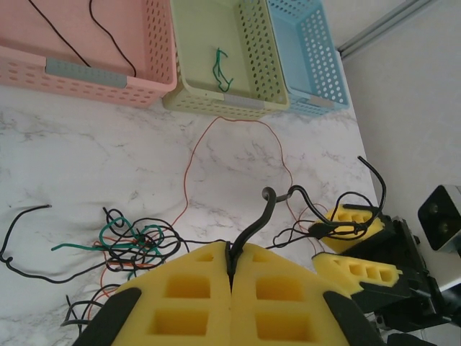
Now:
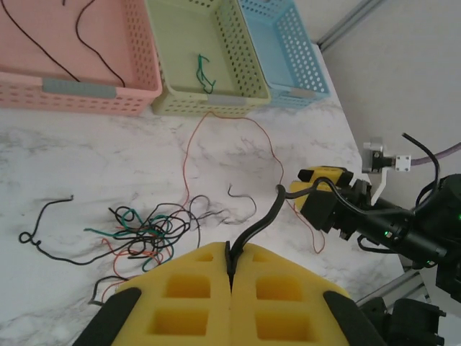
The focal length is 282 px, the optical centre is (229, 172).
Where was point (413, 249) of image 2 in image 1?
moved
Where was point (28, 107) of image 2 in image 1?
[28, 86]
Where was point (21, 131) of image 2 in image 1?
[18, 113]
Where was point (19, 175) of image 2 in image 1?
[11, 161]
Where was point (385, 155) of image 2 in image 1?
moved
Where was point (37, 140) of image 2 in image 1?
[35, 125]
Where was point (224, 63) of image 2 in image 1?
[243, 61]
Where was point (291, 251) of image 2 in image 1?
hidden
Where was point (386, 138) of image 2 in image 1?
[398, 157]
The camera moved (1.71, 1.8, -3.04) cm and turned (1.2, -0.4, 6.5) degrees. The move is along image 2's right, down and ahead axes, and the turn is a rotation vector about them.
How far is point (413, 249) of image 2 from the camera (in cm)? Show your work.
Match in image 1: it moved, so can't triangulate
Depth by eye ≈ 34.3 cm
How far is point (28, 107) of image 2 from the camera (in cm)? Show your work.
Match in image 1: (28, 86)
Lens distortion: small
Without the rotation = (28, 86) rotated by (-1.2, 0.4, -6.5) degrees = (24, 116)
Disparity in y = 116 - 107 = 9 px, too small to triangulate
Depth by eye ≈ 36.2 cm
